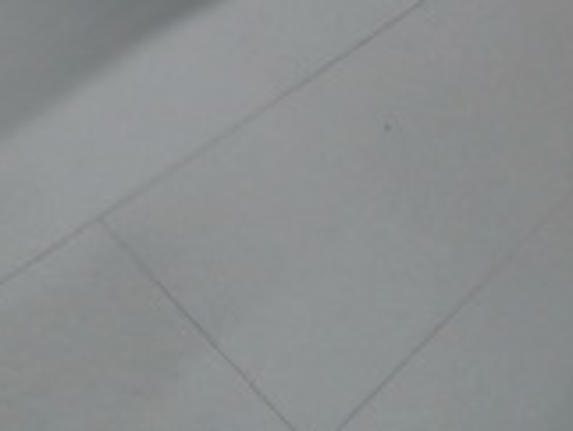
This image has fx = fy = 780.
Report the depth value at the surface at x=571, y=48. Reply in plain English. Roughly 33.1 cm from the viewpoint.
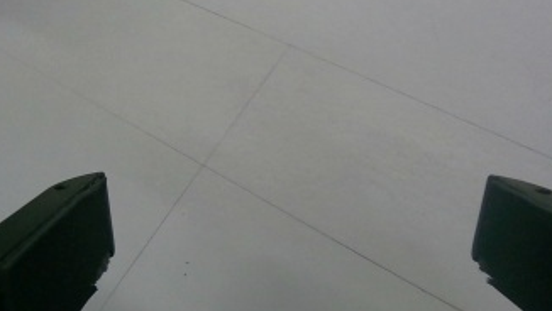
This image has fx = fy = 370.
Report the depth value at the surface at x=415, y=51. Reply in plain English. Roughly 22.5 cm from the viewpoint.
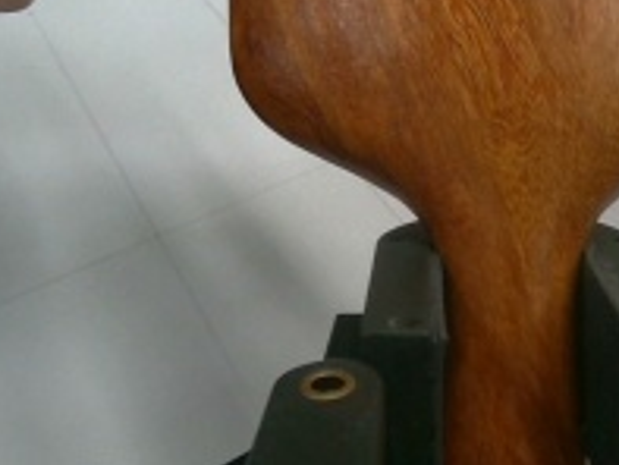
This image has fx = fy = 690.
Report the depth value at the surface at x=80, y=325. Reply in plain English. Roughly 28.7 cm from the viewpoint.
